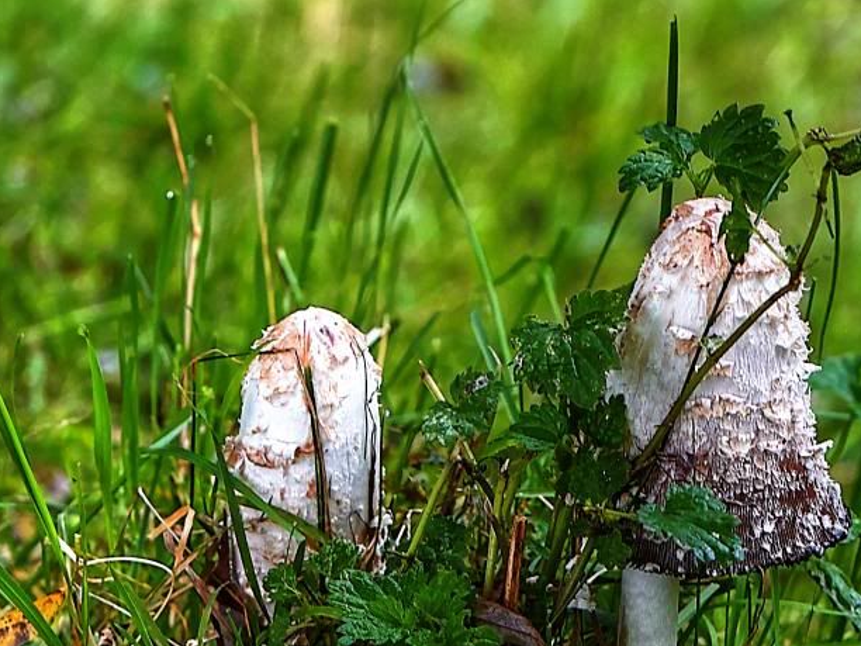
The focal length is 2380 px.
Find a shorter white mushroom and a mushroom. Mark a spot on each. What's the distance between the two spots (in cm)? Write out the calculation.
Shorter white mushroom: pixel (308, 437), depth ≈ 69.1 cm
Mushroom: pixel (712, 446), depth ≈ 63.9 cm
Gap across the image ≈ 11.2 cm
Depth gap = 69.1 - 63.9 = 5.2 cm
Total distance = √(gap across the image² + depth gap²) = √(11.2² + 5.2²) = 12.3 cm
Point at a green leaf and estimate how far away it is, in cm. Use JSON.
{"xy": [419, 622], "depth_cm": 64.3}
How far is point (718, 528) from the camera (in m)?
0.622
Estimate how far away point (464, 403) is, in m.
0.655
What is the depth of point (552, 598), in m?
0.696
